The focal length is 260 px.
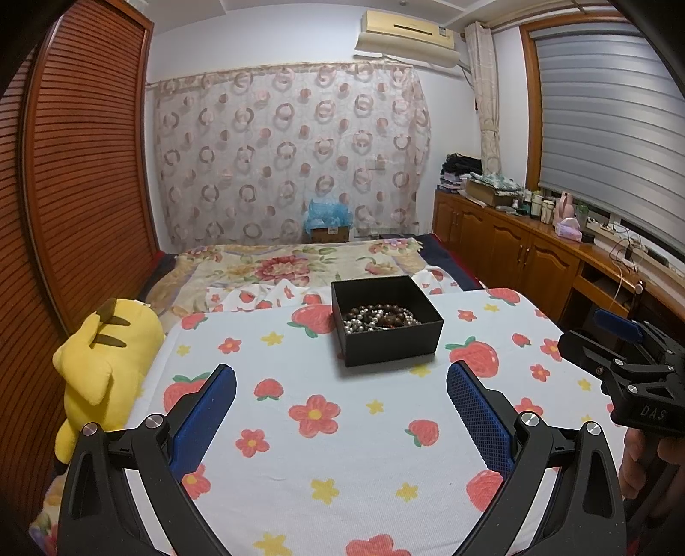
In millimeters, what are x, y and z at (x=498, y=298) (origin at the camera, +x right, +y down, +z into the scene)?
(315, 15, 462)

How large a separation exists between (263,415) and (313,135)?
2.072 meters

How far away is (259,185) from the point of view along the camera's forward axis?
75.40 inches

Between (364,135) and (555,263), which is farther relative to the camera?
(364,135)

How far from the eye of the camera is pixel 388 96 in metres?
1.705

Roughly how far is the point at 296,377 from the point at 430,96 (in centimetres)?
243.9

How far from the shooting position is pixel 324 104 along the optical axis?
1.690 meters

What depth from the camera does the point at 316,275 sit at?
1190 mm

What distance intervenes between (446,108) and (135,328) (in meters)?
2.598

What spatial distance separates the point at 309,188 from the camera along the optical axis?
2.022 m

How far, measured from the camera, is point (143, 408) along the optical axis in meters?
0.240

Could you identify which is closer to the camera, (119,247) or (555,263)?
(119,247)

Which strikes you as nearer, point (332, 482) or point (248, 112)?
point (332, 482)

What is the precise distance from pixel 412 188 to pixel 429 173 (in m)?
0.246

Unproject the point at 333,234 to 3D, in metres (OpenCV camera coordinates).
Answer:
(-0.067, -0.433, 1.982)

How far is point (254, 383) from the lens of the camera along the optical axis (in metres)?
0.301

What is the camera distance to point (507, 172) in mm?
1698

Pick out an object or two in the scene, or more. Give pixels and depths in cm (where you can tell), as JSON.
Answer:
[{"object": "black box", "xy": [387, 325]}, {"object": "strawberry-and-flower cloth", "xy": [343, 427], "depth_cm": 25.1}, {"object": "yellow plush toy", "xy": [107, 363]}, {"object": "wooden wardrobe", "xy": [86, 150]}]
